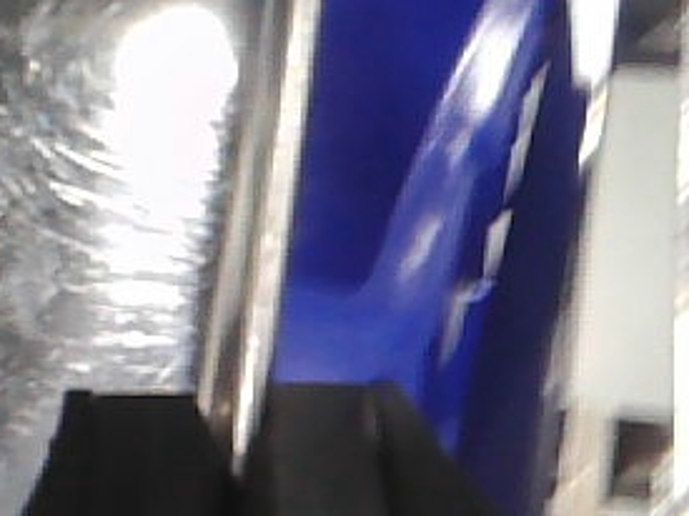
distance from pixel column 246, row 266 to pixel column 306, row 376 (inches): 7.3
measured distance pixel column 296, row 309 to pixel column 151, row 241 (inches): 6.7
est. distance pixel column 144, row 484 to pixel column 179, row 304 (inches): 1.8
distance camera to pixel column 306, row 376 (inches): 12.4
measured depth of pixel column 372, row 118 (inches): 28.4
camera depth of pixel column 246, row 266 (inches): 5.1
